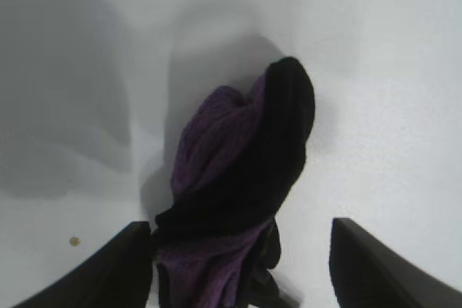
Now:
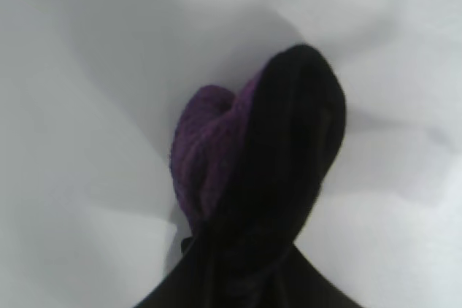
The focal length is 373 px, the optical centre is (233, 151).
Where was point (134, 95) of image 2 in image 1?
out of view
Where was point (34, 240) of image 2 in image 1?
out of view
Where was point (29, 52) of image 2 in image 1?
out of view
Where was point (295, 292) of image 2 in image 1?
on the gripper
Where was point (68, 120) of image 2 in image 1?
out of view
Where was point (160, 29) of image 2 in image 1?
out of view
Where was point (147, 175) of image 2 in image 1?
out of view
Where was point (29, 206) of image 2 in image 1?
out of view
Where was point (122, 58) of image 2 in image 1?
out of view
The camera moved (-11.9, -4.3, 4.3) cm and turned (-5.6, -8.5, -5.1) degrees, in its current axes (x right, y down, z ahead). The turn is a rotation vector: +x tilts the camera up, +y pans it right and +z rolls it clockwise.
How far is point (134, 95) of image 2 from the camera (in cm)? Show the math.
Same point in image 1: out of view, so can't triangulate
Depth: about 13.2 cm
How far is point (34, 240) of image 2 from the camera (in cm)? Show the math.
Same point in image 1: out of view, so can't triangulate
Depth: about 16.0 cm
